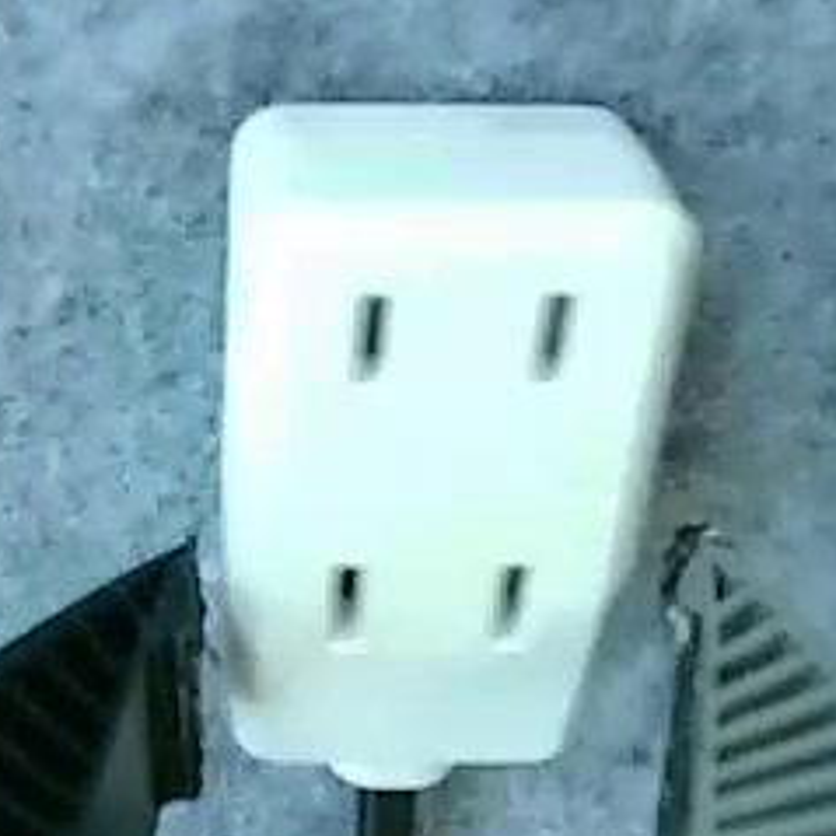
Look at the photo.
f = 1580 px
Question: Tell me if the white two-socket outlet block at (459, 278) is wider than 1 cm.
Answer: Yes

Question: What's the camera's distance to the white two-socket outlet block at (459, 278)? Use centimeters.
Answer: 10.2 cm

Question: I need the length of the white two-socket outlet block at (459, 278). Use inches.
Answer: 2.0 in

